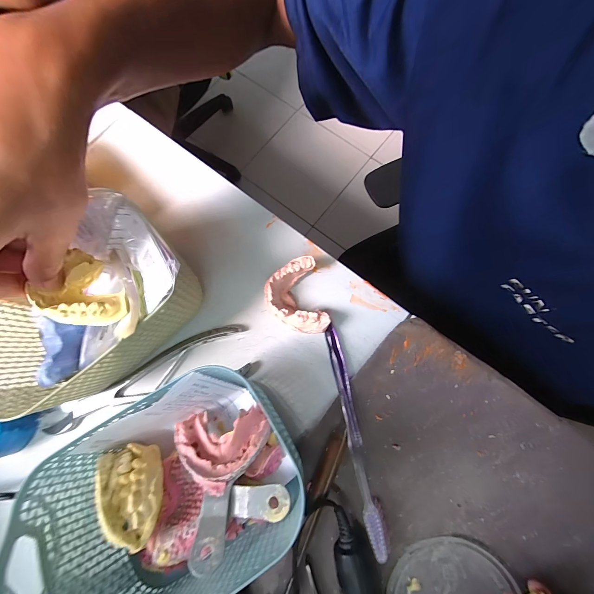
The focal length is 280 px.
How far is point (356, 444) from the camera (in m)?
0.235
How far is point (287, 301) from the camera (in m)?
0.256
